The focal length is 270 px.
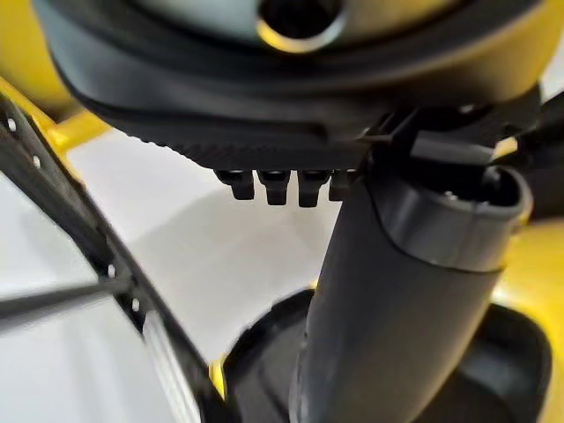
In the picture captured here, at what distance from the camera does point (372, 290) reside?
7.0 cm

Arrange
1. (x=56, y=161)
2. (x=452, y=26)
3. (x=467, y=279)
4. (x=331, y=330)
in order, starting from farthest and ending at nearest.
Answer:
(x=56, y=161) → (x=331, y=330) → (x=467, y=279) → (x=452, y=26)

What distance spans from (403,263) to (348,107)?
0.120 feet

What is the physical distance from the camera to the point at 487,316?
0.231 meters

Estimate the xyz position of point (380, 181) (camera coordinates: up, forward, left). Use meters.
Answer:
(0.009, 0.060, -0.019)

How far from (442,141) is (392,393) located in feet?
0.249

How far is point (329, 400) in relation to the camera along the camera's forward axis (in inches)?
3.77

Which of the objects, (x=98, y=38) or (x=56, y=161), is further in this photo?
(x=56, y=161)

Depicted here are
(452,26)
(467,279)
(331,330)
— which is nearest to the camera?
(452,26)

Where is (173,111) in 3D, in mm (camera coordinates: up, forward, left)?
(22, 52, 24)

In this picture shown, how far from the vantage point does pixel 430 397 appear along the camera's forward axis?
0.085 meters

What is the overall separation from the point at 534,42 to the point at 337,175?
64mm

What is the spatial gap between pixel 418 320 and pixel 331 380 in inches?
1.59

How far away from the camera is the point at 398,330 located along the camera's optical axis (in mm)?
71

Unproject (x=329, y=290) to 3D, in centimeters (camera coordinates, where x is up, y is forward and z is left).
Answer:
(-2.1, 8.1, -1.1)

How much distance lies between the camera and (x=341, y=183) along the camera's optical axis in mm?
104

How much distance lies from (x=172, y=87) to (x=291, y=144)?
1.03 inches

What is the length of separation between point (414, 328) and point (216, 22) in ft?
0.257

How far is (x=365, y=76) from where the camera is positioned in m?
0.045

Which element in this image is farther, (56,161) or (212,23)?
(56,161)

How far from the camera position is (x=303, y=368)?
103mm

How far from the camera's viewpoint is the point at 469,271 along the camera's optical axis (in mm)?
59
